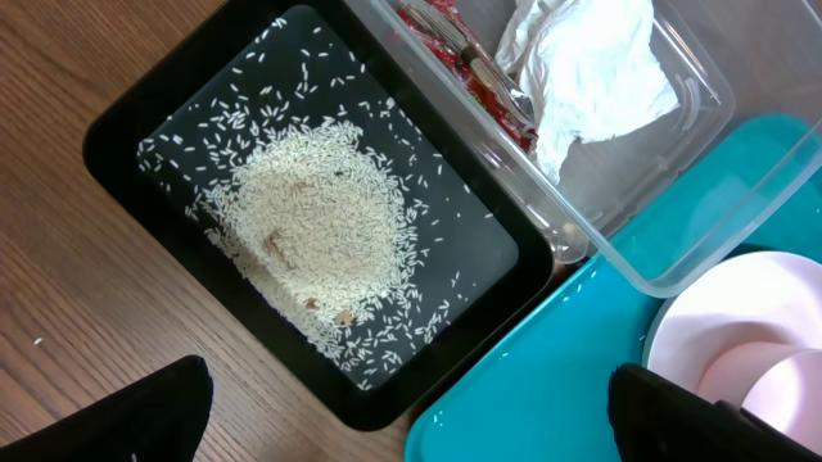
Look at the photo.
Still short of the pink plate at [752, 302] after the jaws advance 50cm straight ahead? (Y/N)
N
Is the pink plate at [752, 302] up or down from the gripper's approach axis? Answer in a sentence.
Move down.
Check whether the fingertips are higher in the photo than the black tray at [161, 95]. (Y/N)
N.
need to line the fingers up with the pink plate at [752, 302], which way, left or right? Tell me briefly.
right
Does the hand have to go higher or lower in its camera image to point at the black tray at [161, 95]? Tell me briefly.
Needs to go up.
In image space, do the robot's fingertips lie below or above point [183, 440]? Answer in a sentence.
The robot's fingertips appear above point [183, 440] in the 2D image.
